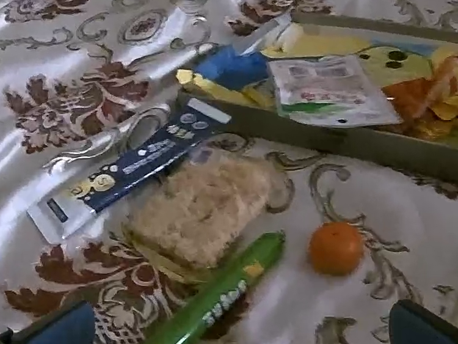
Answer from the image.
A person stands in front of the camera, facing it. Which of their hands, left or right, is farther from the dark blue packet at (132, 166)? left
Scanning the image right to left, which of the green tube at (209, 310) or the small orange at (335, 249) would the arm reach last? the green tube
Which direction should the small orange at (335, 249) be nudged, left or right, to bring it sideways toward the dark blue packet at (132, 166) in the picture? left
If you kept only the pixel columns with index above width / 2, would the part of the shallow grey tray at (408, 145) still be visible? yes
